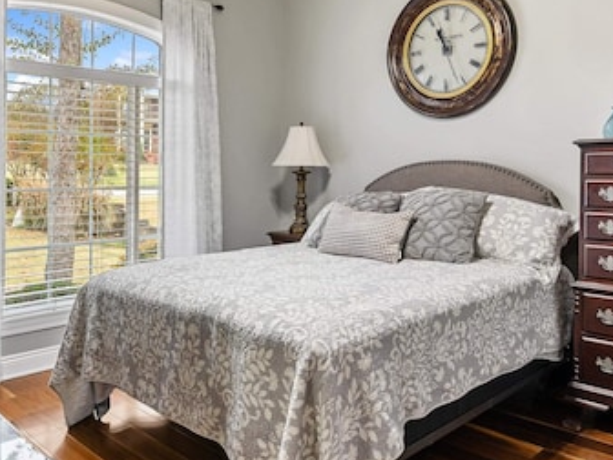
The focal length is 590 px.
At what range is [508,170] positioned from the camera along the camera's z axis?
3596 mm

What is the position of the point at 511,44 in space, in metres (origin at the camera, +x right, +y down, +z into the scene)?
(1.24, -1.13, 3.56)

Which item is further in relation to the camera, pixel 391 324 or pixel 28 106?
pixel 28 106

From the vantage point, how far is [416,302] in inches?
87.3

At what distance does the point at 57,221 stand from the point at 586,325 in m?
3.07

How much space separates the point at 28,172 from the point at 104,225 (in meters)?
0.61

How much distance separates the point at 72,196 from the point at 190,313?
1.93 metres

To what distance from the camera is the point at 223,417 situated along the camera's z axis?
7.12 feet

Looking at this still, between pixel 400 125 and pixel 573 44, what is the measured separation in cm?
123

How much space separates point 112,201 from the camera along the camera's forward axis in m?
3.98

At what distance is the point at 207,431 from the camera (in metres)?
2.23

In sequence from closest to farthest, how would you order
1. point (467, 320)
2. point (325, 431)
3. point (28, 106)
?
1. point (325, 431)
2. point (467, 320)
3. point (28, 106)

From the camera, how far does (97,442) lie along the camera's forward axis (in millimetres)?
2701

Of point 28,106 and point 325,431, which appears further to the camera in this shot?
point 28,106

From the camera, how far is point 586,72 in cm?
330

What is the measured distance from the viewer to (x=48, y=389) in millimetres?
3350

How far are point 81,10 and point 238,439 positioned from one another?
2.88 meters

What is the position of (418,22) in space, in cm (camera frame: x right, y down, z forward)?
(76, -142, 398)

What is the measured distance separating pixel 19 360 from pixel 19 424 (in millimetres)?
764

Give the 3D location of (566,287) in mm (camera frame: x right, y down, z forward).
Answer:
(1332, 289, 3111)

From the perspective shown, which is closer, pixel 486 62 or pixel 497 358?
pixel 497 358

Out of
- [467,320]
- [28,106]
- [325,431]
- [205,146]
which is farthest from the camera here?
[205,146]

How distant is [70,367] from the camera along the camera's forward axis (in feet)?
9.18
